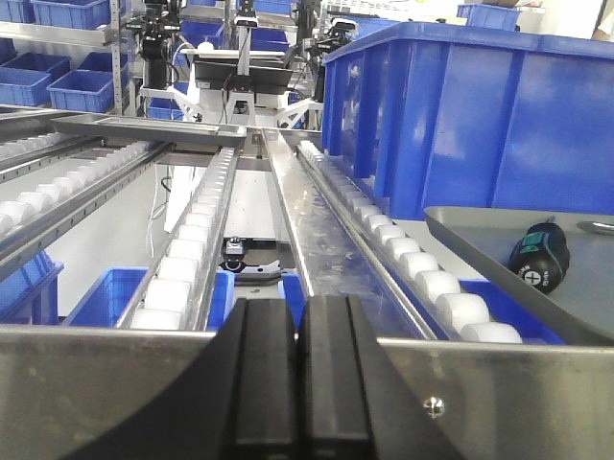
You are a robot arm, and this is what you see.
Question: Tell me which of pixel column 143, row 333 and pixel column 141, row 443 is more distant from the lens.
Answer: Pixel column 143, row 333

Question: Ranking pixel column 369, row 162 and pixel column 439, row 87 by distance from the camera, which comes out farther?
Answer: Pixel column 369, row 162

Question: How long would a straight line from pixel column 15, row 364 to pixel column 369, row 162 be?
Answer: 46.7 centimeters

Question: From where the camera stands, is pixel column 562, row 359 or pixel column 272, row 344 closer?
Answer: Pixel column 272, row 344

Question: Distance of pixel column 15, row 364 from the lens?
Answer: 15.0 centimeters

